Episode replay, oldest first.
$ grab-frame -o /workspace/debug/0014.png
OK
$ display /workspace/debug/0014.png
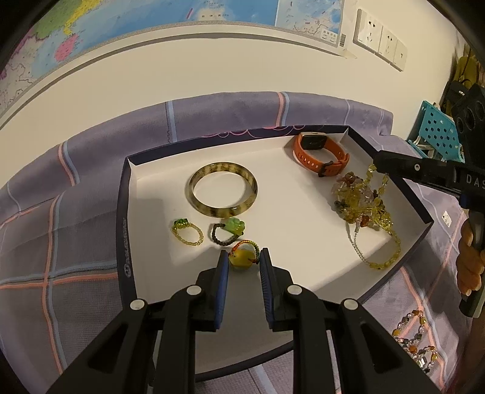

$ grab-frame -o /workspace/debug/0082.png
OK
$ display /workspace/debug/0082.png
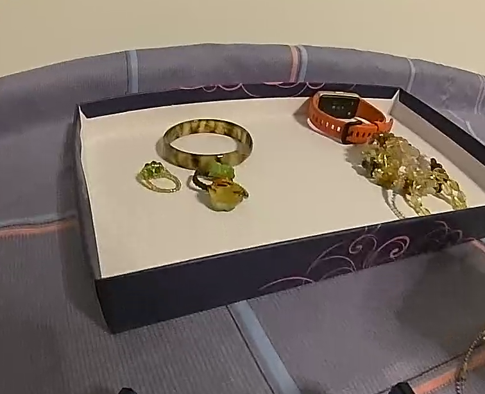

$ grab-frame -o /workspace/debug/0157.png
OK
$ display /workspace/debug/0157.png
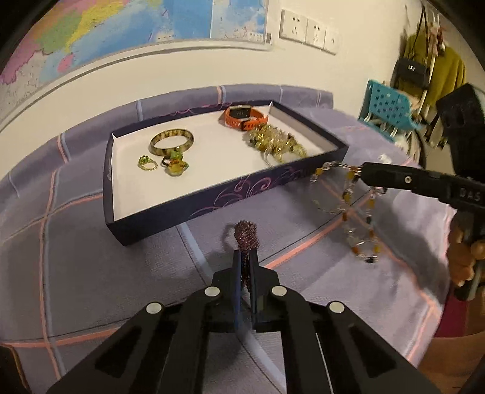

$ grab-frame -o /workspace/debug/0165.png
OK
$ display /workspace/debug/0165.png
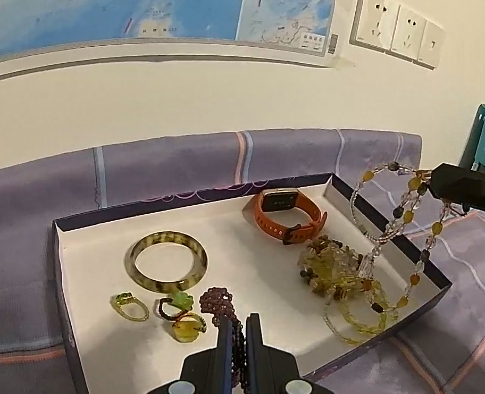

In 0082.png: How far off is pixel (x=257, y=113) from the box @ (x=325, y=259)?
183mm
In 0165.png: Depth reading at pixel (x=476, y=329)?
237mm
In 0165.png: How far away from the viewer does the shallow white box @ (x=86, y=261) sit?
239mm
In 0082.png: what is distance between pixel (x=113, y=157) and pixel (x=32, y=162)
62mm
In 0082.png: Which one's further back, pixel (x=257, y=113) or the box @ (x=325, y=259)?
Pixel (x=257, y=113)
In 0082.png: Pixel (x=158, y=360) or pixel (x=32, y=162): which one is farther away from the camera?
Pixel (x=32, y=162)
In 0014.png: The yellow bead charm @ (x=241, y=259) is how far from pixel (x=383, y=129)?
548mm
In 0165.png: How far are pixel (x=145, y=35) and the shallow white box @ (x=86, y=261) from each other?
219mm
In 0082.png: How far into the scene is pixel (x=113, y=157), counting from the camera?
261mm
